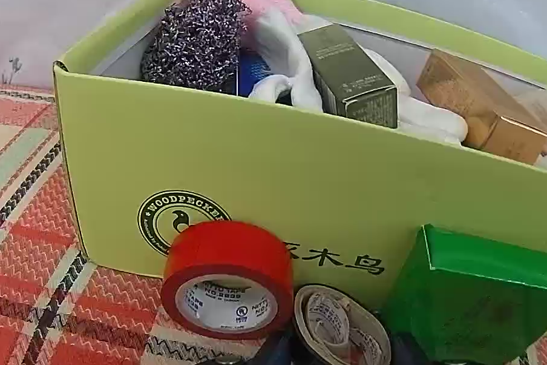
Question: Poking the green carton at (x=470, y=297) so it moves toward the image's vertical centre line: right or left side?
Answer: right

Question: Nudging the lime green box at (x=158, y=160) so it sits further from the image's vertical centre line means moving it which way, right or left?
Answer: left

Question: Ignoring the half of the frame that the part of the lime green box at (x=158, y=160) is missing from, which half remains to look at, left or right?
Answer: left

